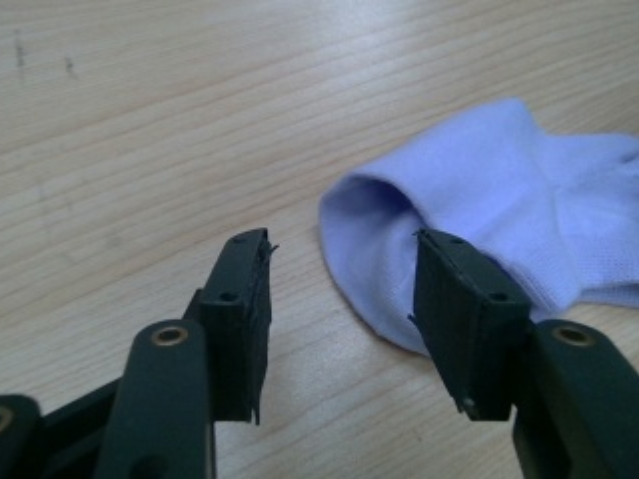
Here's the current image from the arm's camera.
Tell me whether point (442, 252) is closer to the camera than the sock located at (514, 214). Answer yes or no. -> yes
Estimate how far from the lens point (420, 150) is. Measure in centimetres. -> 14.4cm
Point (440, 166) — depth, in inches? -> 5.6in
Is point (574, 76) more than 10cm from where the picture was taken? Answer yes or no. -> yes
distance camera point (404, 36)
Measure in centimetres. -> 21.1cm
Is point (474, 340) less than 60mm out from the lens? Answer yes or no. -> no
